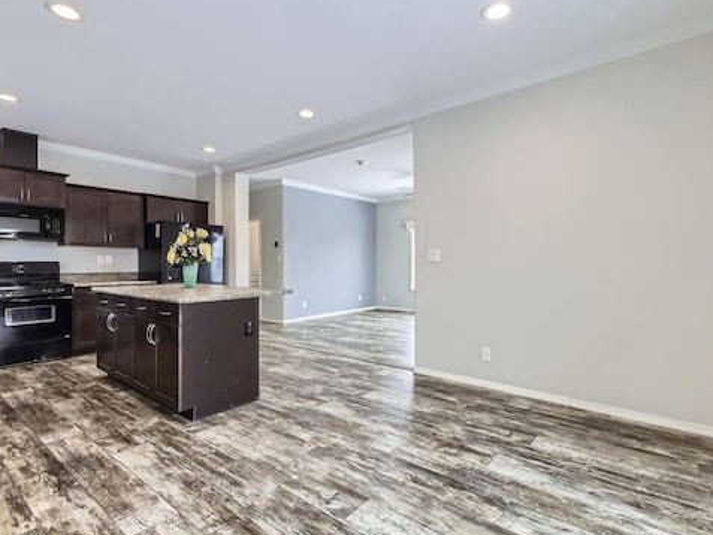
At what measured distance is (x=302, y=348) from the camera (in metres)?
5.31

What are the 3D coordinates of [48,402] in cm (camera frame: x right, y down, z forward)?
(-252, 111, 329)

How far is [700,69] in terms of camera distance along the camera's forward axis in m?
2.52

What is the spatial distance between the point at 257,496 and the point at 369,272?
309 inches

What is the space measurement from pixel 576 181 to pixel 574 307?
3.31ft

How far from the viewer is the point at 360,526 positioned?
173 centimetres

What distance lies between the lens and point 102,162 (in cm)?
573

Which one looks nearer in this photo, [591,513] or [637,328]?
[591,513]

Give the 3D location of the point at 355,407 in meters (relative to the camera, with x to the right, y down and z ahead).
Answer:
(-0.01, 1.13, 3.14)

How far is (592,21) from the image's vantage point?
8.18 ft

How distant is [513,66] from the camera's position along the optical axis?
10.1 feet

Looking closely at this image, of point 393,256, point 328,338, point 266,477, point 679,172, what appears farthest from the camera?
point 393,256

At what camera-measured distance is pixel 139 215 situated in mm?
5794

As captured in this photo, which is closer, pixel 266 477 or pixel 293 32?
pixel 266 477

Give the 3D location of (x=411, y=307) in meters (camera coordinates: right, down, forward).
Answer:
(1.32, 0.93, 9.12)

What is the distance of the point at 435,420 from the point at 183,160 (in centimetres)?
535

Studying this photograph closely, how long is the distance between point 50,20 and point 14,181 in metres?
2.85

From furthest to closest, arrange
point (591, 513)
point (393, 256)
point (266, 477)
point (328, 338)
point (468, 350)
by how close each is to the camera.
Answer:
point (393, 256)
point (328, 338)
point (468, 350)
point (266, 477)
point (591, 513)

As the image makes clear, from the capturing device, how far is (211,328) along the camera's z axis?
300 cm

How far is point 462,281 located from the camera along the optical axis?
12.1 ft

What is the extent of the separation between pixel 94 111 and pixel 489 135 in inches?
158

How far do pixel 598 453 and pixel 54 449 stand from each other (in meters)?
3.35
